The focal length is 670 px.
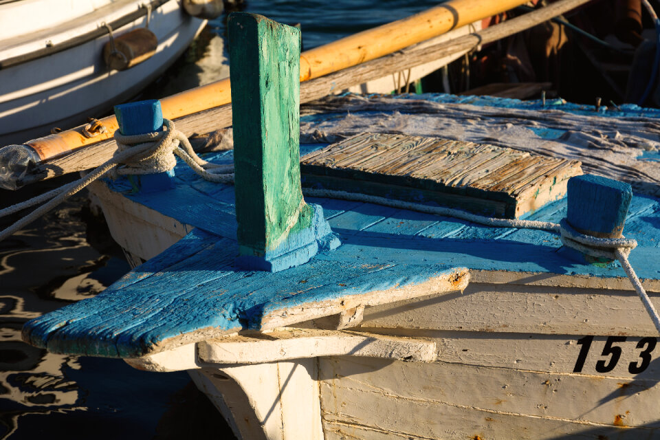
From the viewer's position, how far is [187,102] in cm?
405

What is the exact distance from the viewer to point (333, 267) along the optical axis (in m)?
2.21

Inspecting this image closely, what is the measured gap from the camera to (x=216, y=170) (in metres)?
3.17

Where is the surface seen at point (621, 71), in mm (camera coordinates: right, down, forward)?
(2856, -1450, 6562)

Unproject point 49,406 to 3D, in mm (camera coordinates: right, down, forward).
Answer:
(-1518, 1012, 3635)

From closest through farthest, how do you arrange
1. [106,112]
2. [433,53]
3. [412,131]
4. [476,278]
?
[476,278] → [412,131] → [433,53] → [106,112]

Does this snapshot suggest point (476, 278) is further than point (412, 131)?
No

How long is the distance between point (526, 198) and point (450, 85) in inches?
154

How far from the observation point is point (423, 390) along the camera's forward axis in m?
2.54

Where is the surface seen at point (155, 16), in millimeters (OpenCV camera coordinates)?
(-2136, -2489, 8188)

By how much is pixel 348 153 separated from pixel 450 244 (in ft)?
2.50

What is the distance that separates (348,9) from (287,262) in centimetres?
1097

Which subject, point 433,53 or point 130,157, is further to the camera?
point 433,53

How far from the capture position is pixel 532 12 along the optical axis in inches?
245

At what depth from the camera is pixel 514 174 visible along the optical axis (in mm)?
2729

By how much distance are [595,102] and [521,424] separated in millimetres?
4835

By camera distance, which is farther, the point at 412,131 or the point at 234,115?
the point at 412,131

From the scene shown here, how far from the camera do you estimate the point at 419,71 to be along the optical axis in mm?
5719

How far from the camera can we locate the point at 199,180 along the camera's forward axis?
10.6 ft

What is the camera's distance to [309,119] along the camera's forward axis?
162 inches

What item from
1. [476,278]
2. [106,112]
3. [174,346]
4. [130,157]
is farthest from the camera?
[106,112]

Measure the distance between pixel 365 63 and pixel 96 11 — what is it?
3.71 meters

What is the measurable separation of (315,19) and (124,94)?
505 cm
